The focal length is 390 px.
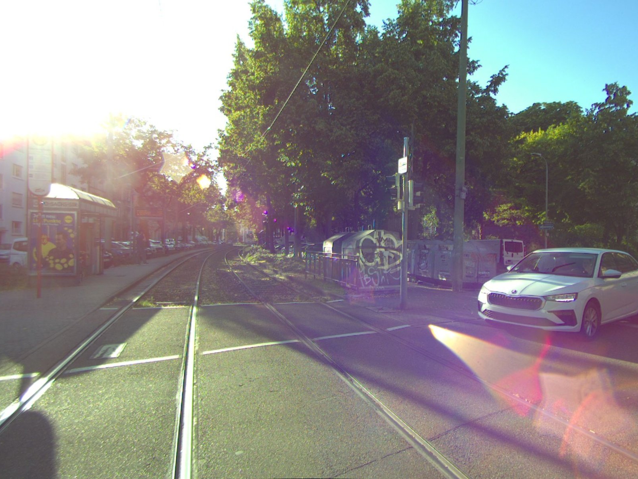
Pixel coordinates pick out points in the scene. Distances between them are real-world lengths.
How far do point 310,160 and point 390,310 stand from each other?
1373 cm

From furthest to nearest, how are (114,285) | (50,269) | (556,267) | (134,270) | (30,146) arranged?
(134,270) > (50,269) > (114,285) > (30,146) > (556,267)

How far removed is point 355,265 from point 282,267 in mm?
7905

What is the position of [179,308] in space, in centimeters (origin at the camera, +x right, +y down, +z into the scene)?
(-284, 135, 796)

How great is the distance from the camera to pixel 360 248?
11.7 m

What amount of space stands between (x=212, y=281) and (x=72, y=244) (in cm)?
449

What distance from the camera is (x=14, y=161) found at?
130 ft

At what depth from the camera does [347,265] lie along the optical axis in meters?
12.0

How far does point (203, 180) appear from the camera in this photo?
5674 centimetres

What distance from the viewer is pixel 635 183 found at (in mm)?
28729

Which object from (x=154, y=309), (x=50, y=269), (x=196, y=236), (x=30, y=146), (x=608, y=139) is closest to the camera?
(x=154, y=309)

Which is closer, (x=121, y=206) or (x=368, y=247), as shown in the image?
(x=368, y=247)

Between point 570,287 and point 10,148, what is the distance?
1907 inches

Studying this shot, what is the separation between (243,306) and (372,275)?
4848mm

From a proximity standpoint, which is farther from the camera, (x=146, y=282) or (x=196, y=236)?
(x=196, y=236)

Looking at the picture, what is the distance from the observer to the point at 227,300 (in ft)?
29.2

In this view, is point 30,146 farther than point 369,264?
No

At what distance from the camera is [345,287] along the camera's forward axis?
433 inches

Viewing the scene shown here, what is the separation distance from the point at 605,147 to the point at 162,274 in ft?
104

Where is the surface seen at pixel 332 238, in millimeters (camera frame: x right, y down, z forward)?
(465, -26, 13515)

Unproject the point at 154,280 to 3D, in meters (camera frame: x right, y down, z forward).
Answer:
(-5.79, 1.41, 13.79)

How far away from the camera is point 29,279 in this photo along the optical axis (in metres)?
11.5

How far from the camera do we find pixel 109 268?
16002 mm
